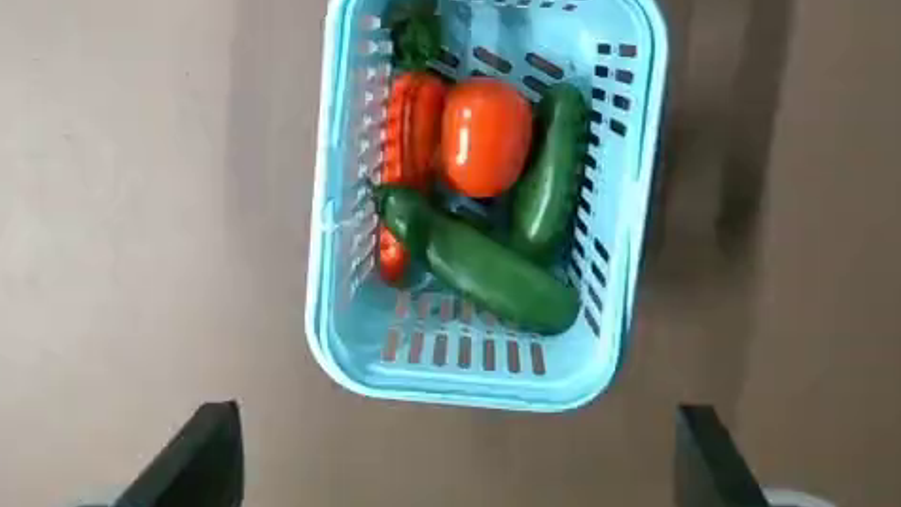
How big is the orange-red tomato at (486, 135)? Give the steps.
Actual size ≈ 8.5 cm
Edge pixels: (486, 78), (486, 197)
Size in the image = 197 − 78 = 119 px
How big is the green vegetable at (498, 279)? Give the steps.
Actual size ≈ 16.3 cm
Edge pixels: (377, 204), (570, 324)
Size in the image = √((570 − 377)² + (324 − 204)²) = 227 px
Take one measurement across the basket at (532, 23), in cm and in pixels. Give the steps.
Actual size ≈ 19.7 cm
Edge pixels: (317, 161), (648, 198)
Size in the image = √((648 − 317)² + (198 − 161)²) = 333 px
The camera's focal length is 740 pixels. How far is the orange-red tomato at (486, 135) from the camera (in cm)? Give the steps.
Distance = focal length × actual size ÷ size in the image = 740 × 8.5 ÷ 119 = 52.9 cm
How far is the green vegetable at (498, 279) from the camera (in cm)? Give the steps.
Distance = focal length × actual size ÷ size in the image = 740 × 16.3 ÷ 227 = 53.1 cm
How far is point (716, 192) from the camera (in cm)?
59.8
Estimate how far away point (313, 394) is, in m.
0.614
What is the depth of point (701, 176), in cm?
59.5
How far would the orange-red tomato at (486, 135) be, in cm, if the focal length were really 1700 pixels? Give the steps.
Distance = focal length × actual size ÷ size in the image = 1700 × 8.5 ÷ 119 = 121.4 cm
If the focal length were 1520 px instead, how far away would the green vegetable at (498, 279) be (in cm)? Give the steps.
Distance = focal length × actual size ÷ size in the image = 1520 × 16.3 ÷ 227 = 109.1 cm
